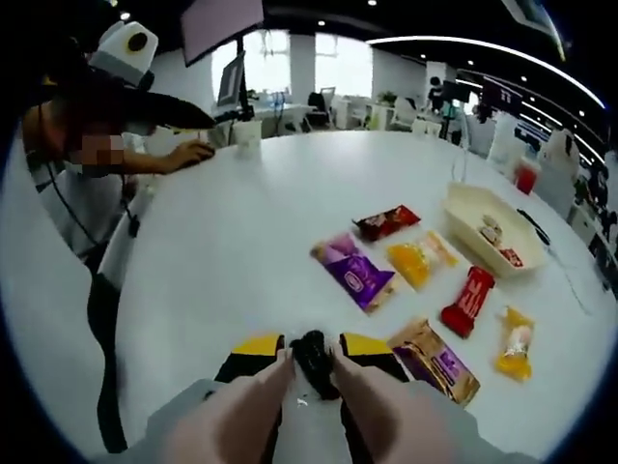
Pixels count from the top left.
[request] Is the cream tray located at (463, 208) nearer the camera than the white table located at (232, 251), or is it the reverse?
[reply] The white table.
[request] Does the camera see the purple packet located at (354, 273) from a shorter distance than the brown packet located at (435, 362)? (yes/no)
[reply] No.
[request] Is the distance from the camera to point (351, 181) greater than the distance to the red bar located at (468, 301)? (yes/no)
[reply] Yes.
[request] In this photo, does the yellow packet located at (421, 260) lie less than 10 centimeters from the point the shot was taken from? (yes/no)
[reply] No.
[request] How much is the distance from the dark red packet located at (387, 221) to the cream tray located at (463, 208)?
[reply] About 6.9 inches.
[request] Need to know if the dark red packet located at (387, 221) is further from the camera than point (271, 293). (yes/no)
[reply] Yes.
